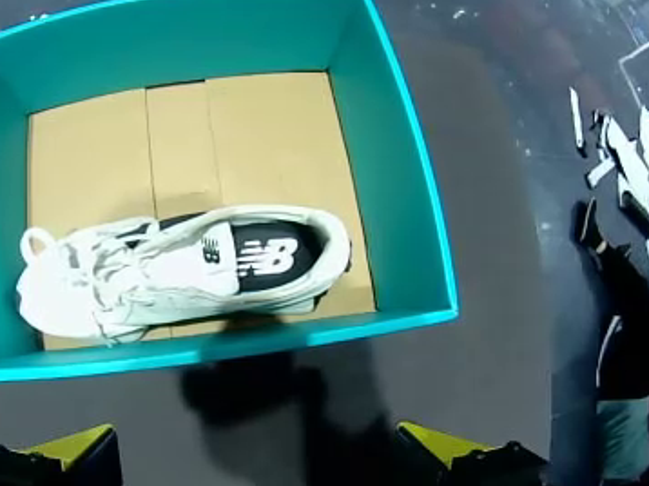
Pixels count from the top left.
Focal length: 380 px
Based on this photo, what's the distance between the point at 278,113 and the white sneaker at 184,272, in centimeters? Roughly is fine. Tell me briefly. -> Best guess: 23 cm.
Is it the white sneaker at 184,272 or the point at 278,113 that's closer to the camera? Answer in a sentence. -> Pretty sure it's the white sneaker at 184,272.
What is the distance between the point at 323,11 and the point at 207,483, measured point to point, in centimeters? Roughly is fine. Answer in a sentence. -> I'd say 48 cm.
